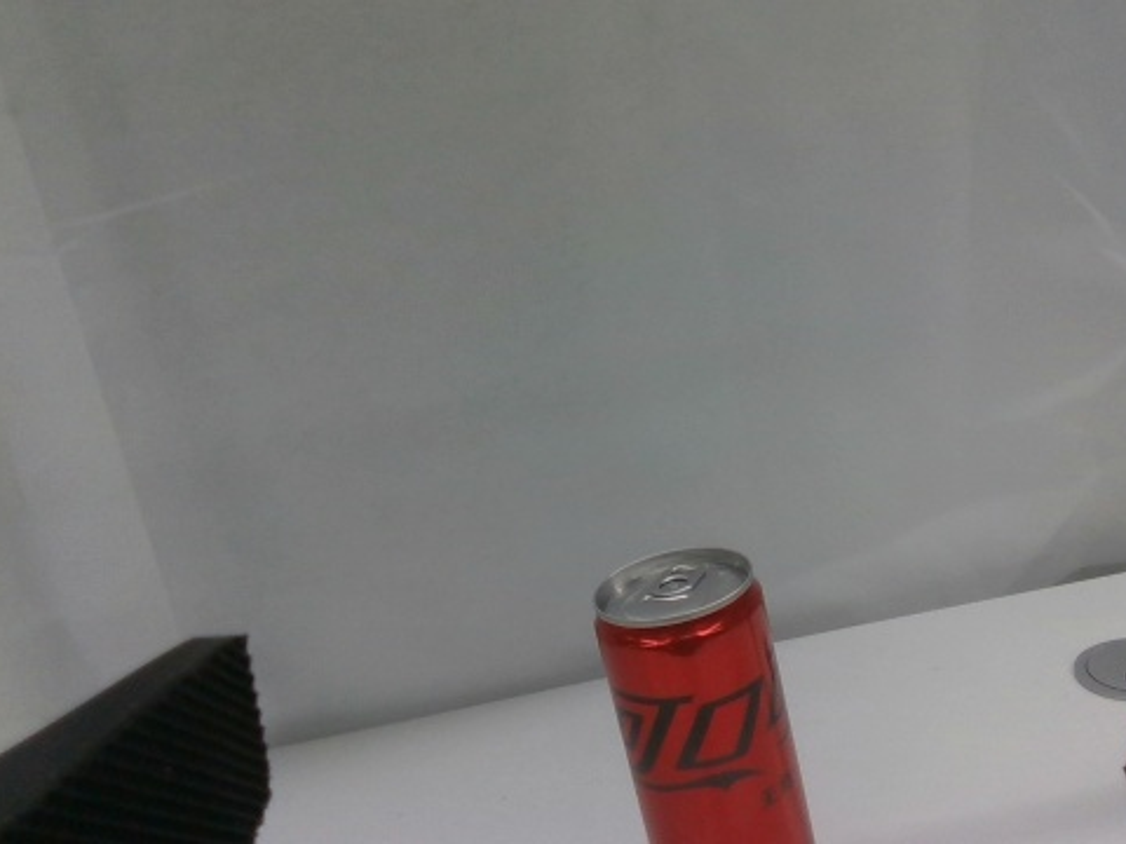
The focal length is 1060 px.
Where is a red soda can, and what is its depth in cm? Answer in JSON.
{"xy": [700, 690], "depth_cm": 30.5}
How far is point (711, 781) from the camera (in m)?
0.314
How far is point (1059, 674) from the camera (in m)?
0.511
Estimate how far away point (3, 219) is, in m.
0.535
